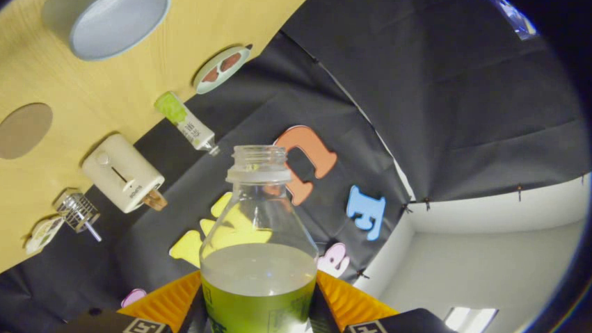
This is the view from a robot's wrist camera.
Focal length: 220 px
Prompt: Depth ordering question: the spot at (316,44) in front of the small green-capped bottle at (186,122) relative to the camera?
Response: nope

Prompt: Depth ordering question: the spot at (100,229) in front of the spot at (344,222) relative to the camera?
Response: yep

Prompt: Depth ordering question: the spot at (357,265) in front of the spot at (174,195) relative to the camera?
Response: nope

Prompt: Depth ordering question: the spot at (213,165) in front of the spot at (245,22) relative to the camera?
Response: nope

